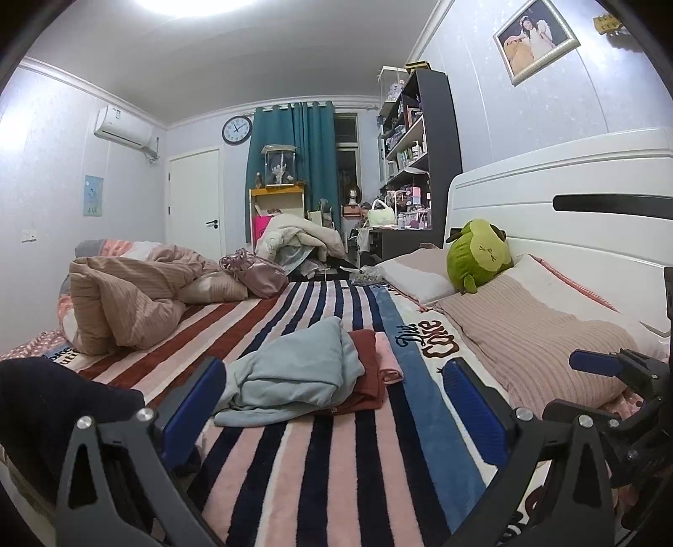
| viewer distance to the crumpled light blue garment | 38 cm |
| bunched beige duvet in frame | 1 |
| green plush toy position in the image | (480,257) |
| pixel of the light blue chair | no light blue chair visible |
